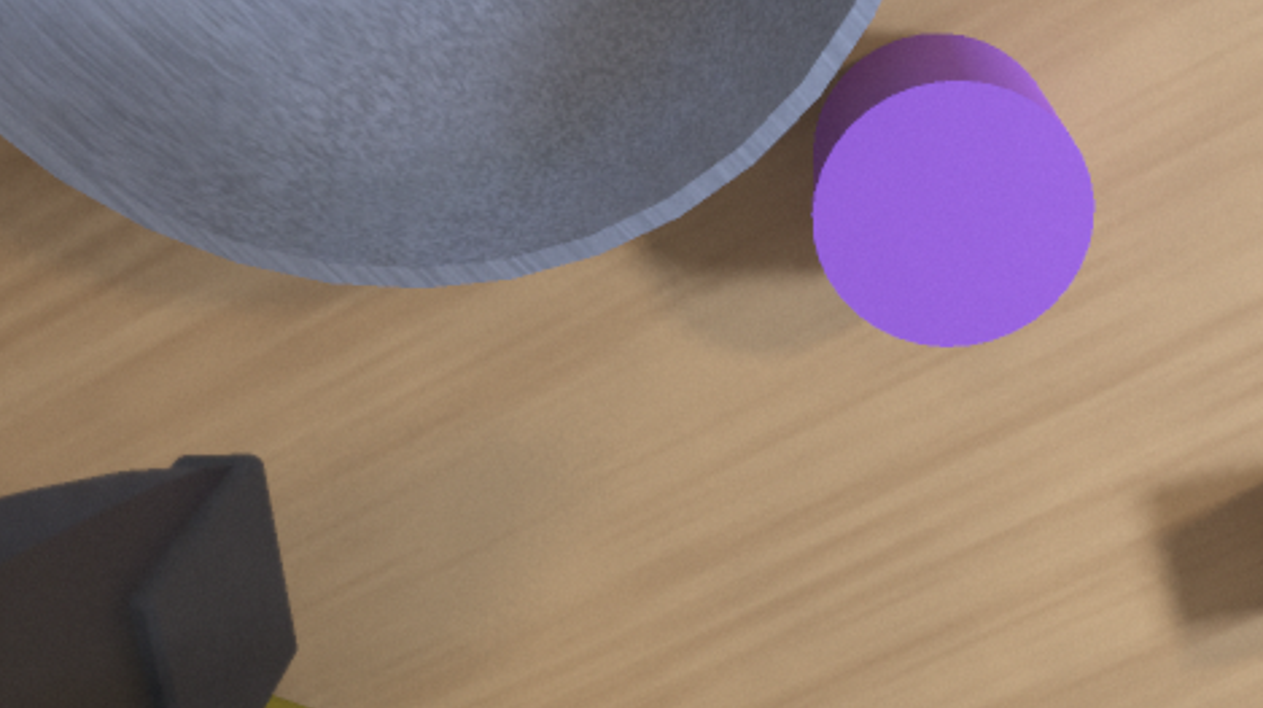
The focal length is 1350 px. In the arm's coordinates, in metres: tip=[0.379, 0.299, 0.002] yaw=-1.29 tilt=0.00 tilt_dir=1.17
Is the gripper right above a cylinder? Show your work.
Cylinder: pixel (946, 192)
Spot straight below the gripper: (893, 177)
Error right in the picture ≈ 0.007 m
Error up in the picture ≈ -0.003 m
Picture right, in the arm's axes = (cos(yaw), sin(yaw)) = (cos(-1.29), sin(-1.29)) = (0.277, -0.961)
Picture up, in the arm's axes = (-sin(yaw), cos(yaw)) = (0.961, 0.277)
Move = error right * picture right + error up * picture up = 0.007 * (0.277, -0.961) + (-0.003) * (0.961, 0.277) = (-0.001, -0.008) m
Goal = tip + move = (0.379, 0.299) + (-0.001, -0.008) = (0.378, 0.291) m
Distance to move = sqrt((-0.001)^2 + (-0.008)^2) = 0.008 m
Lined up (within 0.02 m)? 0.008 < 0.02, so yes
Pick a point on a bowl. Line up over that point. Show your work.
Bowl: pixel (424, 28)
Spot straight below the gripper: (893, 177)
Error right in the picture ≈ -0.072 m
Error up in the picture ≈ 0.018 m
Picture right, in the arm's axes = (cos(yaw), sin(yaw)) = (cos(-1.29), sin(-1.29)) = (0.277, -0.961)
Picture up, in the arm's axes = (-sin(yaw), cos(yaw)) = (0.961, 0.277)
Move = error right * picture right + error up * picture up = -0.072 * (0.277, -0.961) + 0.018 * (0.961, 0.277) = (-0.003, 0.074) m
Goal = tip + move = (0.379, 0.299) + (-0.003, 0.074) = (0.376, 0.373) m
Distance to move = sqrt((-0.003)^2 + 0.074^2) = 0.074 m
Lined up already (within 0.02 m)? 0.074 >= 0.02, so no
